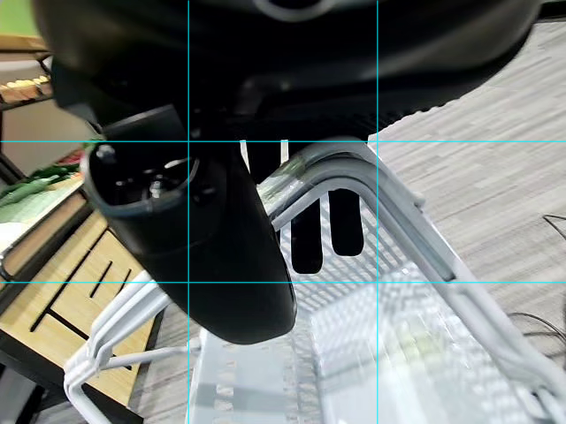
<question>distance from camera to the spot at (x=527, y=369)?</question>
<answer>9.4 centimeters</answer>
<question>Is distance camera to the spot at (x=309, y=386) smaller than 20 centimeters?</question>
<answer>no</answer>
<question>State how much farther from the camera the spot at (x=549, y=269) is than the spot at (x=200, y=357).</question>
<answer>45.2 centimeters</answer>
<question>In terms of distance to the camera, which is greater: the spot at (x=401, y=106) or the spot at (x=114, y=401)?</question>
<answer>the spot at (x=114, y=401)</answer>
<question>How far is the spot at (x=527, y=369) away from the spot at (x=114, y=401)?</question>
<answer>111.5 centimeters</answer>
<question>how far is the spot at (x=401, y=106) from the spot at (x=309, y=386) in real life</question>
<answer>35.7 centimeters</answer>
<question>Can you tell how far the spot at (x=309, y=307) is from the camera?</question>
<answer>38.9 centimeters</answer>
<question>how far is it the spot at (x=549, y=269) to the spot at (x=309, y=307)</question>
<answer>78.2 centimeters</answer>
